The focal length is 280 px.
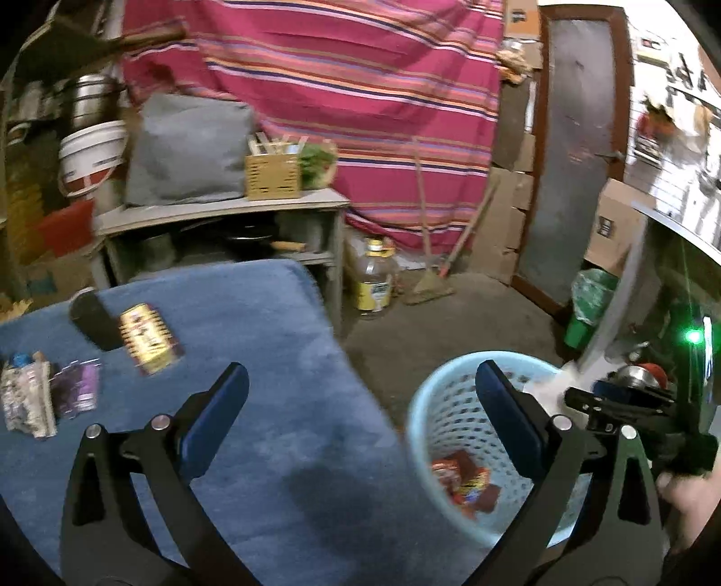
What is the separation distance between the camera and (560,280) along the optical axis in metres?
1.25

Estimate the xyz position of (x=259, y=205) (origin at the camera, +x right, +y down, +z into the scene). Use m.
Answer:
(-0.269, -0.220, 0.692)

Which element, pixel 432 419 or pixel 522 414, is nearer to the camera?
pixel 522 414

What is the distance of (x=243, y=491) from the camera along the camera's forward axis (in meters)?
0.16

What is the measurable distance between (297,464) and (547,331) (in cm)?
144.4

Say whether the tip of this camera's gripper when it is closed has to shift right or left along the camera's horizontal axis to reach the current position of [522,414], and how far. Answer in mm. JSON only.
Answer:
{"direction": "right", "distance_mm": 52}

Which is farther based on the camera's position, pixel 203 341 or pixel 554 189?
pixel 554 189

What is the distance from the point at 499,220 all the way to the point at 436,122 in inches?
27.68

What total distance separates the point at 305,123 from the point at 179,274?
2.784 ft

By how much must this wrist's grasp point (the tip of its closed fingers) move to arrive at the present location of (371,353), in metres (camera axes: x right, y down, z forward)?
(0.041, 0.215, 0.906)

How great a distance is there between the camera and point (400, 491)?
168 millimetres

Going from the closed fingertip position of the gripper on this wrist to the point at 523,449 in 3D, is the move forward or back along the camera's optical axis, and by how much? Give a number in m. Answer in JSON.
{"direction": "back", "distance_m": 0.066}

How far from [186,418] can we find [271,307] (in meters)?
0.30

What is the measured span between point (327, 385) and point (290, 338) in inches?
3.16

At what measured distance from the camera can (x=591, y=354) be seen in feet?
2.07

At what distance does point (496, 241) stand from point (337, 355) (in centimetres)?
156.6

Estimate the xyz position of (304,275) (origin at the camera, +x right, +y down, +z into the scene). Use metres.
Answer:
(-0.102, -0.022, 0.505)

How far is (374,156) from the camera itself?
1180mm

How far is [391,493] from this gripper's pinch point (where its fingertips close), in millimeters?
127

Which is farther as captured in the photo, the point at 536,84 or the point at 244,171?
the point at 536,84

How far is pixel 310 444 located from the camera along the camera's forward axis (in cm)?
20.2

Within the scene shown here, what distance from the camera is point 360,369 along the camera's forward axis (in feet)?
3.17

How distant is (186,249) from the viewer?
82.2 cm

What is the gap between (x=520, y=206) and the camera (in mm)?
1398

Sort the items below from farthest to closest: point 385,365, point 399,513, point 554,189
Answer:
point 554,189 → point 385,365 → point 399,513

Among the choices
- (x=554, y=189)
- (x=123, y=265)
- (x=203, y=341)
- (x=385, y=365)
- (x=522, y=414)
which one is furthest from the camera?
(x=554, y=189)

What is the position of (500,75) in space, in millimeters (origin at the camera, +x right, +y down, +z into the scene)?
(803, -1215, 1096)
